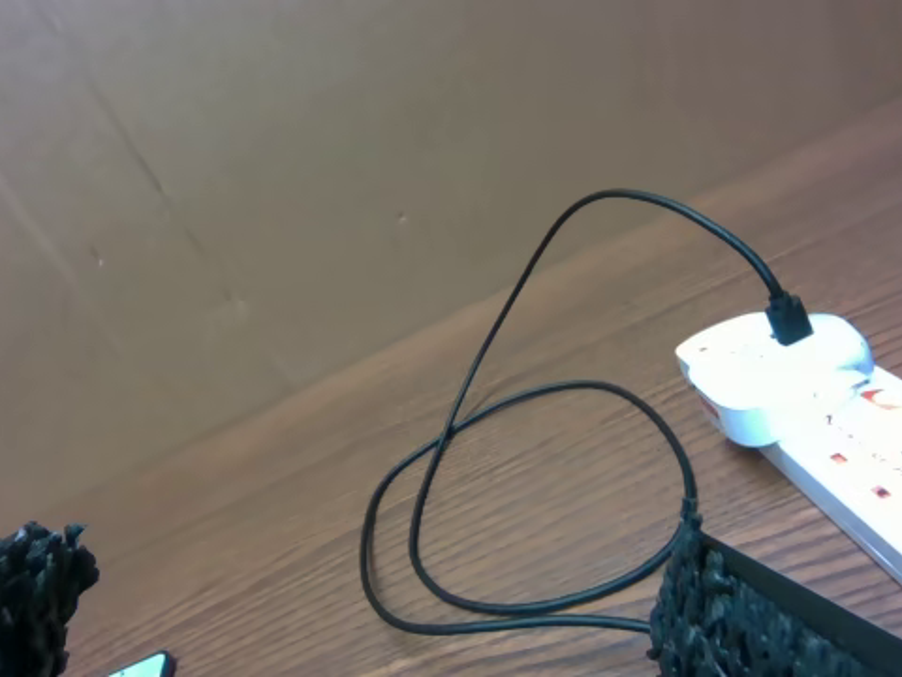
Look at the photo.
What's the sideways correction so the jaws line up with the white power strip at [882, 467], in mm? right by 202
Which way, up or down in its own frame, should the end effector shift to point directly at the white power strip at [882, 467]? down
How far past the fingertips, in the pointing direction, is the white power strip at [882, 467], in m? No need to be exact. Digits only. 0.13
